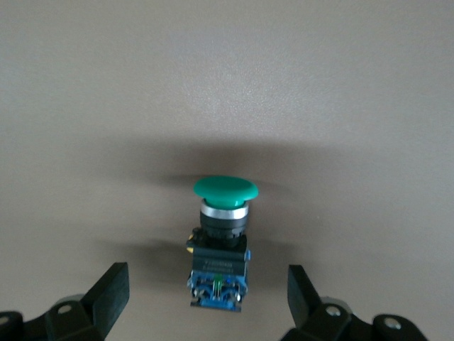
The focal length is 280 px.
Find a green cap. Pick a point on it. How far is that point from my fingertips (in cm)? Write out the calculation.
Where the fingertips would meet: at (210, 271), depth ≈ 16.4 cm
Green cap: at (223, 192), depth ≈ 15.7 cm
Forward = object depth − fingertip depth = 15.7 − 16.4 = -0.7 cm
Right of the fingertips ≈ 0.8 cm
Down from the fingertips ≈ -4.8 cm
Straight-line distance = √(forward² + right² + down²) = √((-0.7)² + 0.8² + (-4.8)²) = 4.9 cm
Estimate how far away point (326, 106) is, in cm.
17.2
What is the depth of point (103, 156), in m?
0.185
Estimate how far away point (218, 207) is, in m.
0.158
